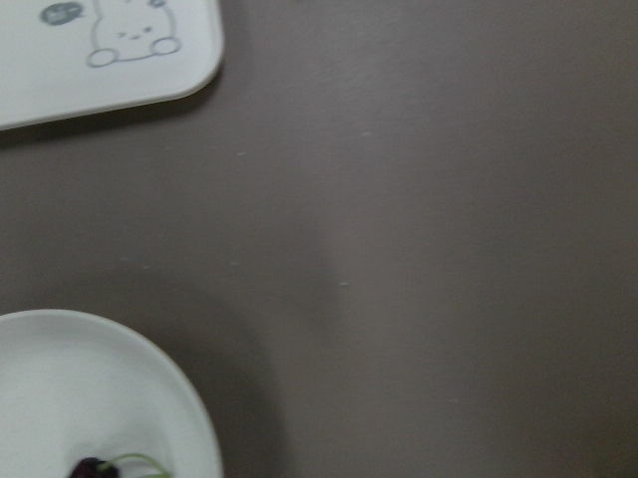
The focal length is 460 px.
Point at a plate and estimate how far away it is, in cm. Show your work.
Position in the image: (90, 388)
Endpoints: (111, 321), (111, 458)
Apparent span = 458 - 321 = 137 px
Real span ~ 7.8 cm
Depth = focal length * real span / apparent span = 460 * 7.8 / 137 = 26.2 cm
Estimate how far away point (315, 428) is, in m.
0.256
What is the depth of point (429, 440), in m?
0.254
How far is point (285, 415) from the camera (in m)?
0.257
